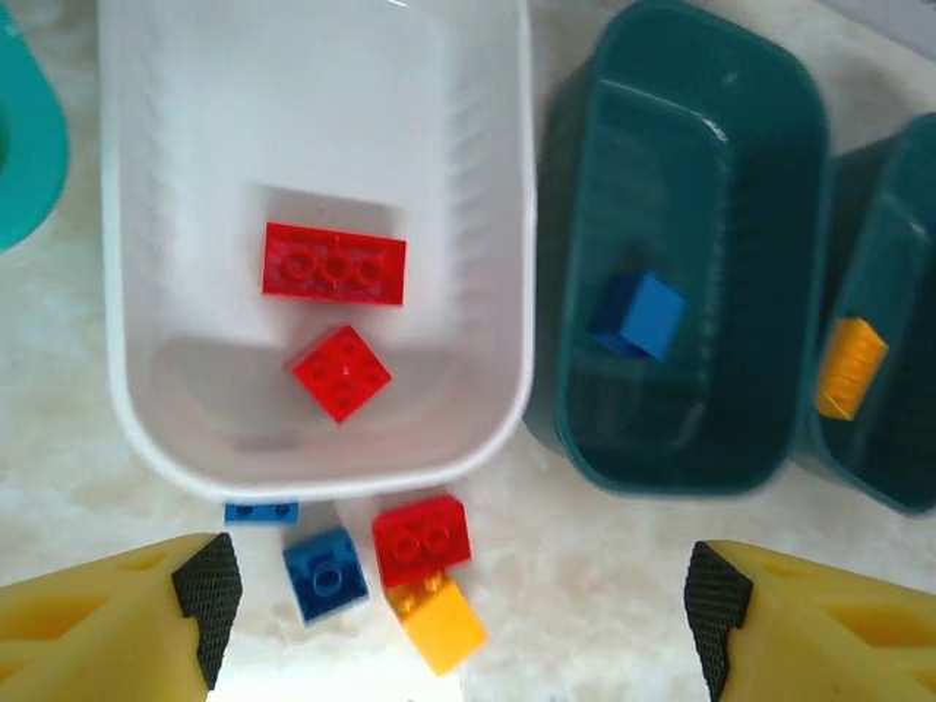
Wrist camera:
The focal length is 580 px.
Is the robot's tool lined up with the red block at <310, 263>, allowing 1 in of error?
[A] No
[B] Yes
A
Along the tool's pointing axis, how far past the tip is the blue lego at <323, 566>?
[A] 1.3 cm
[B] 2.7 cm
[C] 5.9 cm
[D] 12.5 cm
D
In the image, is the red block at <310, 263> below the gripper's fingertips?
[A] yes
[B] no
B
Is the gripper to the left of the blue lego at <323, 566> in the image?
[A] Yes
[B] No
B
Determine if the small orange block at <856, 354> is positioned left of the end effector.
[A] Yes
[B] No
B
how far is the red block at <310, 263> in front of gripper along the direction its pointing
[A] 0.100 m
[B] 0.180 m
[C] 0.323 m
B
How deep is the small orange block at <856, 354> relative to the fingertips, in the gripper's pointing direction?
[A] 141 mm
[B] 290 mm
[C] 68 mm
B
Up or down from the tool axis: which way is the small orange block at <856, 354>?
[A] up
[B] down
B
